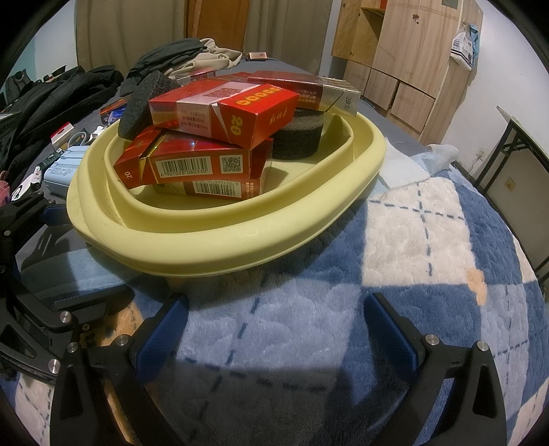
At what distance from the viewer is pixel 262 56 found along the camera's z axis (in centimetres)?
50.1

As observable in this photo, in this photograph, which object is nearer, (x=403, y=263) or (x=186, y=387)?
(x=186, y=387)

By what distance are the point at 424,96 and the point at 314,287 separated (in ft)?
6.058

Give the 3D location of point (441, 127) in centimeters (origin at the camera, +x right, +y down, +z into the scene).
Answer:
(143.2, -94.8, 124.3)

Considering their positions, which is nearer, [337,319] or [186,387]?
[186,387]

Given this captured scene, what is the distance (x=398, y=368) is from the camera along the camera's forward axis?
6.6 centimetres

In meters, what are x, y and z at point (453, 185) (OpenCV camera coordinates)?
(0.201, -0.058, 0.175)

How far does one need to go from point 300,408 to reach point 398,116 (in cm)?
199.7

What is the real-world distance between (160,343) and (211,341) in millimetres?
29

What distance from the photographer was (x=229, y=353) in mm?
91

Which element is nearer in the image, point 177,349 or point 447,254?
point 177,349

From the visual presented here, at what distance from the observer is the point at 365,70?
139.2 centimetres

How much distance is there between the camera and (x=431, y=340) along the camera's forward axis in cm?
6.2

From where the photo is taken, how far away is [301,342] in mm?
96

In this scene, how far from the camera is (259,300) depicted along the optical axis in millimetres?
110

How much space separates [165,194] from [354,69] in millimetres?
2235

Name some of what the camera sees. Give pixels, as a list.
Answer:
- pale yellow basin [213,240]

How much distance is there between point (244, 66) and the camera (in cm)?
45.9
